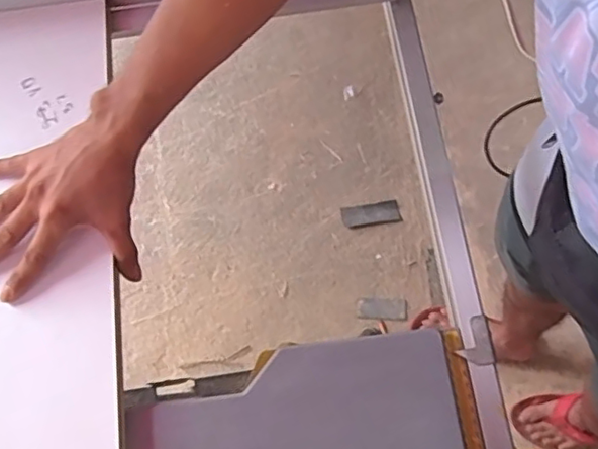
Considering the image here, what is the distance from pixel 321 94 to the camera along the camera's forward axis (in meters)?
1.609

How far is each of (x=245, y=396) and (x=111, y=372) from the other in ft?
0.380

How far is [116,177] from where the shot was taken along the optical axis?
1.685 ft

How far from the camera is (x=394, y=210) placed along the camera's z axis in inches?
58.14

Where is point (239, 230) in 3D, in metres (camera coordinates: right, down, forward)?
(-0.146, 0.014, 1.469)

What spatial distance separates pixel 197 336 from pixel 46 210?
0.927 metres

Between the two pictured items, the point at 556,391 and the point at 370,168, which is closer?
the point at 556,391

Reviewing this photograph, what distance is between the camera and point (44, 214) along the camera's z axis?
49.9 cm

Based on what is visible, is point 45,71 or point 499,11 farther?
point 499,11

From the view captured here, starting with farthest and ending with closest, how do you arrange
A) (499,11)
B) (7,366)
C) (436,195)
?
(499,11)
(436,195)
(7,366)

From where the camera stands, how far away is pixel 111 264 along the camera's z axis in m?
0.532

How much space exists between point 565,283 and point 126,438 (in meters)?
0.382

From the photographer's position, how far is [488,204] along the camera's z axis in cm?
146.1

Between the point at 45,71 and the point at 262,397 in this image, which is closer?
the point at 262,397

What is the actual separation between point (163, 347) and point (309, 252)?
0.412 m

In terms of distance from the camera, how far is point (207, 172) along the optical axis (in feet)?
5.056

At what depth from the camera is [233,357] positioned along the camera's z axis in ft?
4.466

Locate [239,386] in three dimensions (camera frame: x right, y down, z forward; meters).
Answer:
(-0.077, 0.210, 0.772)

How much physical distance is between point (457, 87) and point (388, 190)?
0.317m

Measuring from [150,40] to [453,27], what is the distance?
131.2 centimetres

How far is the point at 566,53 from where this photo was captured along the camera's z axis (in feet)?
1.008

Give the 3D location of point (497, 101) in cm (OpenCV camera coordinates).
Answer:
(48.2, -29.9, 147.6)

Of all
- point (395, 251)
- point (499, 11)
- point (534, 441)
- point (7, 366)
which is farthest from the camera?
point (499, 11)
